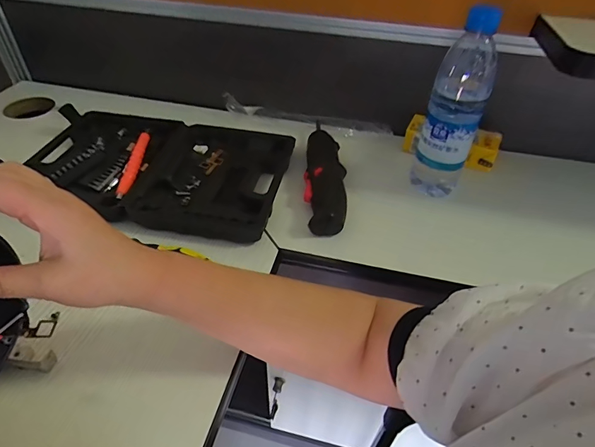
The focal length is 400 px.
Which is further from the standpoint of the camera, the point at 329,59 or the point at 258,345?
the point at 329,59

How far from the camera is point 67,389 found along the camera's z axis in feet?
1.103

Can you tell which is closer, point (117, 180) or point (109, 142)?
point (117, 180)

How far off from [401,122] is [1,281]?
624mm

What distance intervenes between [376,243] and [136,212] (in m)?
0.296

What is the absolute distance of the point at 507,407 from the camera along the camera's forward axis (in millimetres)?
242

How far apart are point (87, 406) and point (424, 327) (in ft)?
0.927

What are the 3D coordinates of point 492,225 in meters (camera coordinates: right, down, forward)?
(0.253, 0.003, 0.515)

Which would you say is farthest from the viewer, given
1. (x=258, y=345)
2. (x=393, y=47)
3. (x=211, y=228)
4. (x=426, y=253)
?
(x=393, y=47)

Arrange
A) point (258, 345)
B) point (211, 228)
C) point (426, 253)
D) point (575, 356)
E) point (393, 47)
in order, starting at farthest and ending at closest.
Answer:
1. point (393, 47)
2. point (426, 253)
3. point (211, 228)
4. point (258, 345)
5. point (575, 356)

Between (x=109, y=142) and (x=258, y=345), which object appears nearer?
(x=258, y=345)

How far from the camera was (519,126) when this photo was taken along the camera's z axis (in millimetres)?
587

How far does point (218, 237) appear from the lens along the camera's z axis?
465 mm

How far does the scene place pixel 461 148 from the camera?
478 millimetres

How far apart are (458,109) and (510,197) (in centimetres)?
17.7

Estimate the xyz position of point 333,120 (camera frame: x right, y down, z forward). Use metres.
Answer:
(0.058, -0.168, 0.650)

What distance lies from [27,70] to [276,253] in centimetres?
66.2

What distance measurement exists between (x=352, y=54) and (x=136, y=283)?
0.487m

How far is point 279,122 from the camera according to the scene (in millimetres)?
672

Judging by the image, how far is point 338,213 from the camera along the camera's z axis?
464 mm

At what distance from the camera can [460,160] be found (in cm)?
49.5

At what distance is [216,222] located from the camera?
458 millimetres

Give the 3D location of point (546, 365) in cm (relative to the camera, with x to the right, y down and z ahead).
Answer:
(14.1, 8.0, 22.5)
